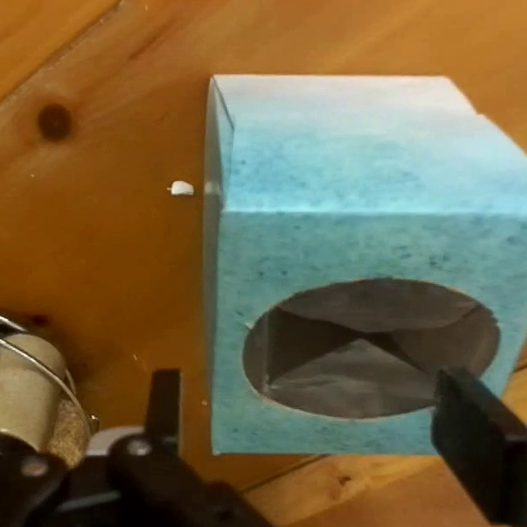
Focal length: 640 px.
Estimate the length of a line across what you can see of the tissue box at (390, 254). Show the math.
Actual size ≈ 16.2 cm
Edge pixels: (389, 453), (391, 77)
Size in pixels = √((391 − 389)² + (453 − 77)²) = 376 px
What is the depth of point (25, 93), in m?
0.294
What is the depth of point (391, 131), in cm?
23.2
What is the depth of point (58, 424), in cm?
35.6
